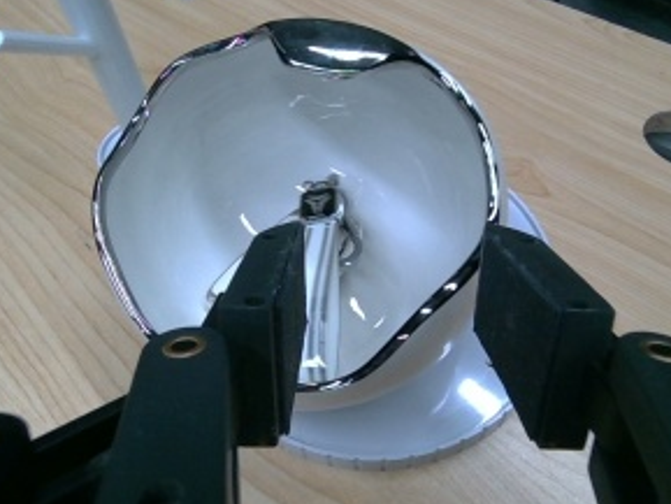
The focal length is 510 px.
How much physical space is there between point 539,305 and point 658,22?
1.749m

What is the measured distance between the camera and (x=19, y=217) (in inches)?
10.86

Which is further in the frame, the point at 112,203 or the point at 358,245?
the point at 358,245

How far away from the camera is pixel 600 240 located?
0.249 meters

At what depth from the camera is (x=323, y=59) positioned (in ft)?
0.505

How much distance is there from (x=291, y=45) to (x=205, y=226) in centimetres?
9.0

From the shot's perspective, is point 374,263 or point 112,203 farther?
point 374,263

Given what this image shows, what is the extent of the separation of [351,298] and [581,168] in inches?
6.66

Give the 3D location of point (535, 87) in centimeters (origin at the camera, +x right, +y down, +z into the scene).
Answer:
(12.7, -10.5, 31.5)

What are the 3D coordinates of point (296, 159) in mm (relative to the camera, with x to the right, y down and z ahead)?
(-17, -40, 215)

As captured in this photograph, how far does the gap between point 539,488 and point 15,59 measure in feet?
1.345

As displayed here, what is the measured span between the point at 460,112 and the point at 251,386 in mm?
110

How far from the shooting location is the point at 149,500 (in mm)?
50

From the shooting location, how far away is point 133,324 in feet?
0.776

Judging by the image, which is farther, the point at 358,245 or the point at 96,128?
the point at 96,128

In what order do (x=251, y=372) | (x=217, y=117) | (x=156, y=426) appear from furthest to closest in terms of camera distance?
(x=217, y=117) > (x=251, y=372) > (x=156, y=426)

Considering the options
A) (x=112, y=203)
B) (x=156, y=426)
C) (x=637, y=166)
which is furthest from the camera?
(x=637, y=166)

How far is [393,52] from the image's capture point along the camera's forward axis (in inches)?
5.98

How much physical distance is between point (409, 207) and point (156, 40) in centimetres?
26.5

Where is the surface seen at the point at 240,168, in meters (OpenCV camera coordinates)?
(-0.040, -0.035, 0.212)

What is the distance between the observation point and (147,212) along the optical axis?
0.608 feet

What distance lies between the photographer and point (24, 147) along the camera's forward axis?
0.306 metres

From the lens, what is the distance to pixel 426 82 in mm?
157
